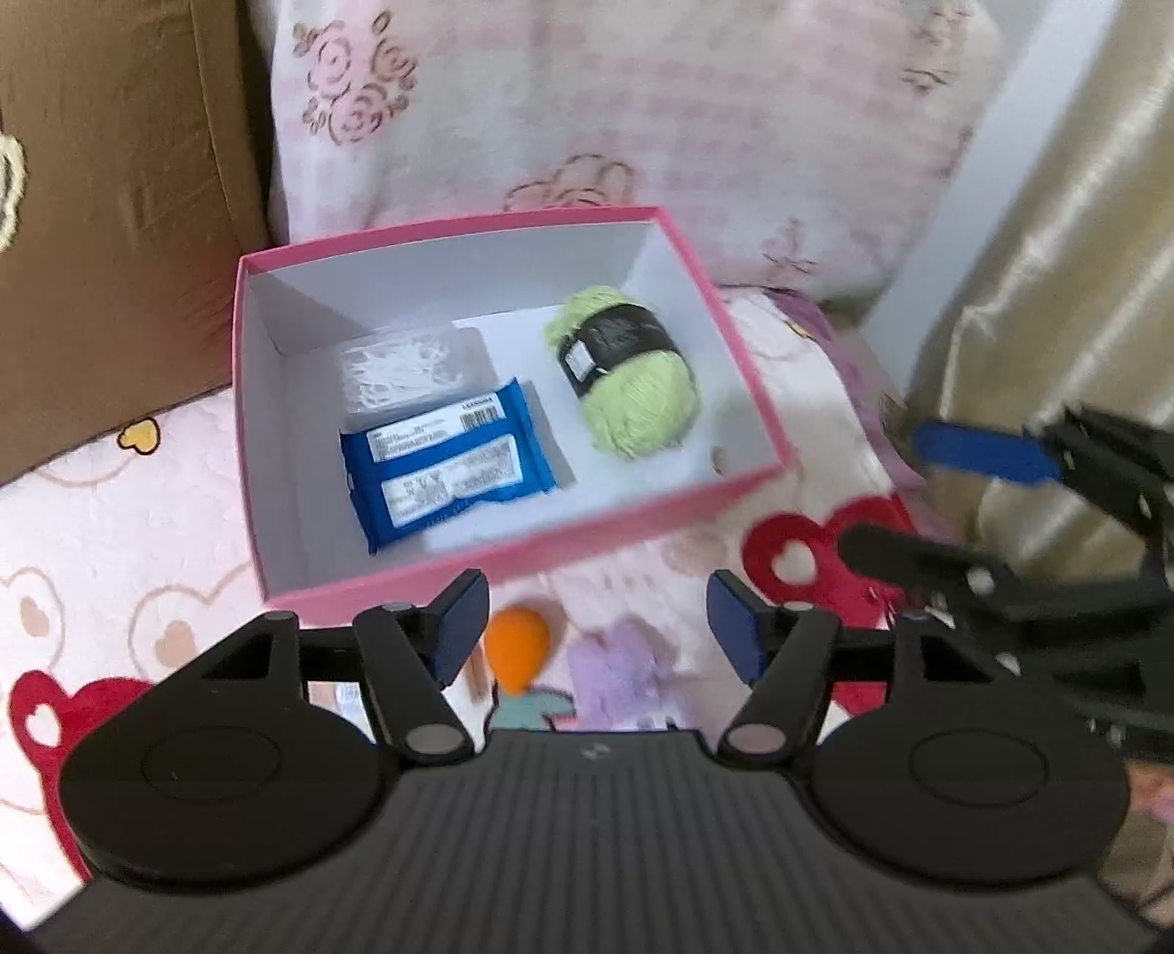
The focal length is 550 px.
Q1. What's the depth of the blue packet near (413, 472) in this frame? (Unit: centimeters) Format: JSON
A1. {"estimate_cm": 32.6}

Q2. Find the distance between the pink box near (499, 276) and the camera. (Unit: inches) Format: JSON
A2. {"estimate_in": 14.5}

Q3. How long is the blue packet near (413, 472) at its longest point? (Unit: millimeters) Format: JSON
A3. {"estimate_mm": 124}

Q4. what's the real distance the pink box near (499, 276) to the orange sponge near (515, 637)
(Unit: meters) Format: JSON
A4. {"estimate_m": 0.242}

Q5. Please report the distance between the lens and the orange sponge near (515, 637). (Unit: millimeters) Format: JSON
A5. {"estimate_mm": 293}

